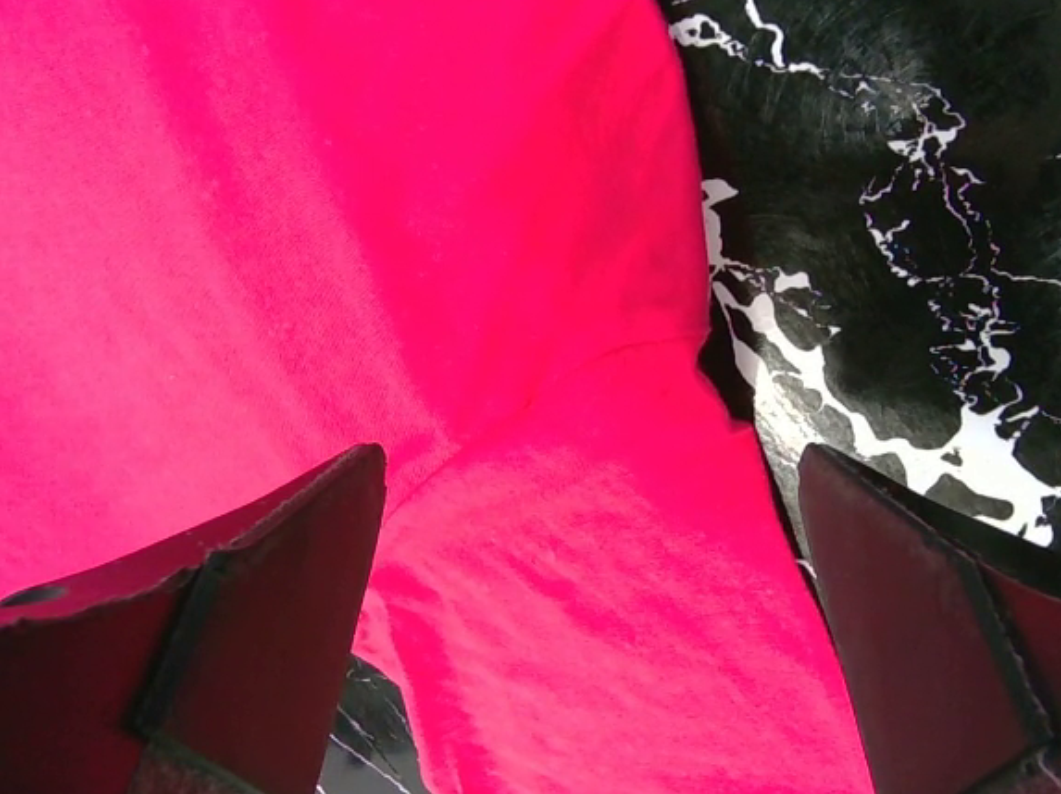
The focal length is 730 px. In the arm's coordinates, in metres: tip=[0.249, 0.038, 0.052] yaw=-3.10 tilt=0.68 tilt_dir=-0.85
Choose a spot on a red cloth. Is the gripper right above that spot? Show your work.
Red cloth: pixel (350, 180)
Going straight down, the gripper lands at: (656, 401)
Error right in the picture ≈ -0.088 m
Error up in the picture ≈ 0.050 m
Picture right, in the arm's axes = (cos(yaw), sin(yaw)) = (cos(-3.10), sin(-3.10)) = (-0.999, -0.042)
Picture up, in the arm's axes = (-sin(yaw), cos(yaw)) = (0.042, -0.999)
Move = error right × picture right + error up × picture up = -0.088 × (-0.999, -0.042) + 0.050 × (0.042, -0.999) = (0.090, -0.046) m
Goal = tip + move = (0.249, 0.038) + (0.090, -0.046) = (0.339, -0.008) m
Distance to move = √(0.090² + (-0.046)²) = 0.101 m
Lined up (within 0.02 m)? 0.101 ≥ 0.02, so no
